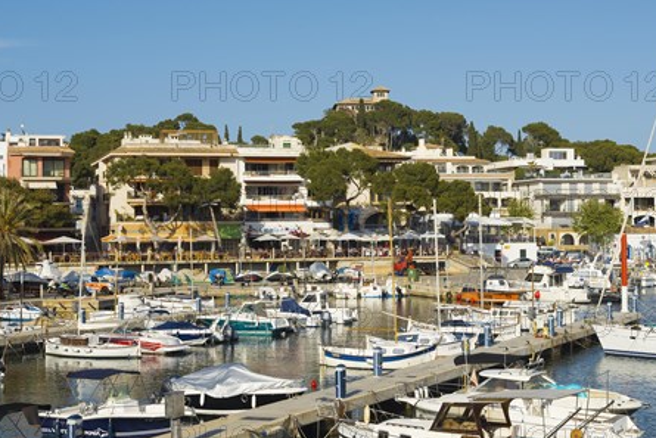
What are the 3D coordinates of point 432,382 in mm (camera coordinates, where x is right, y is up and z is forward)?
(3812, -5960, 38821)

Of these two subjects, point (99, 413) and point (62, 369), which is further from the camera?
point (62, 369)

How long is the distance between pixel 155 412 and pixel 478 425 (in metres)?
9.68

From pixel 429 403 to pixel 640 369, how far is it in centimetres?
1841

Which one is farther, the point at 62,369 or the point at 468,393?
the point at 62,369

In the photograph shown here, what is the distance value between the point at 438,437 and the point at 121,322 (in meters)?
34.5

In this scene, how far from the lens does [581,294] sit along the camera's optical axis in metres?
78.8

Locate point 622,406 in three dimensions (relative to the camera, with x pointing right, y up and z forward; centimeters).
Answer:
(950, -603, 3438)

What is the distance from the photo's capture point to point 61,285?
76.0 m

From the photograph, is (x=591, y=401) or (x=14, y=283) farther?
(x=14, y=283)

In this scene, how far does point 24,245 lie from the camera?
65.3 m

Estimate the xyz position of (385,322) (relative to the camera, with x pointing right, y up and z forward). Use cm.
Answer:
(366, -657, 6785)

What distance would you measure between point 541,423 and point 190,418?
11418mm

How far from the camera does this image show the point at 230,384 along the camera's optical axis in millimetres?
35218

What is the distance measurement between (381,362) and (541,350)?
1189 cm

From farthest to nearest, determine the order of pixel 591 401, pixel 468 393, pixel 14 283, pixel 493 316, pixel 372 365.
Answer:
pixel 14 283 → pixel 493 316 → pixel 372 365 → pixel 591 401 → pixel 468 393

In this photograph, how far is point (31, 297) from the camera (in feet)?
242

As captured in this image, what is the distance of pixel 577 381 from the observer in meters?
45.3

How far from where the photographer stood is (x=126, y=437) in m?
31.0

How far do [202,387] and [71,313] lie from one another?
33353 millimetres

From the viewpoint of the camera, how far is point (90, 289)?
74.6 metres

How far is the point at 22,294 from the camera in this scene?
69.2 m

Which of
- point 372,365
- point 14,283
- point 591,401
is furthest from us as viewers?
point 14,283
